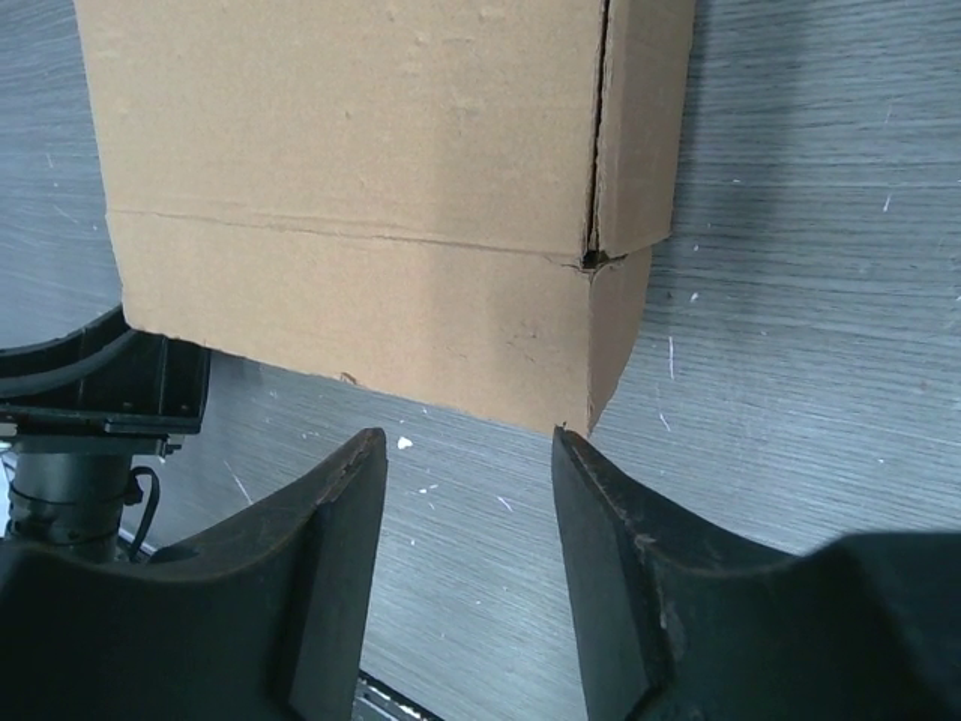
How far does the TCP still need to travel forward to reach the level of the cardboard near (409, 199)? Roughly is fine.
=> Roughly 8 cm.
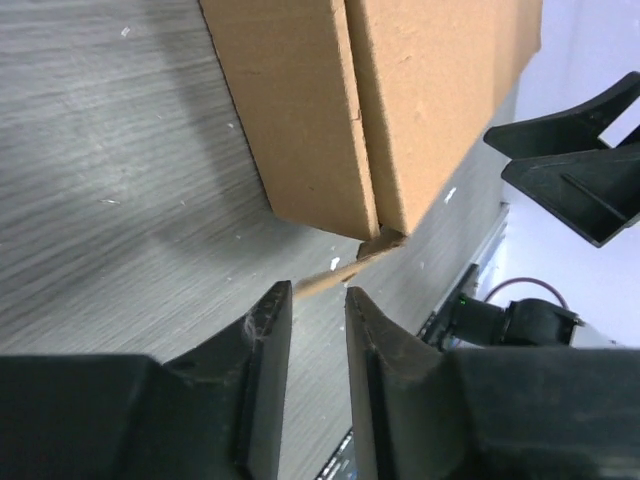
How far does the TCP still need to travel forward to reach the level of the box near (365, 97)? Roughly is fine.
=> Roughly 4 cm.
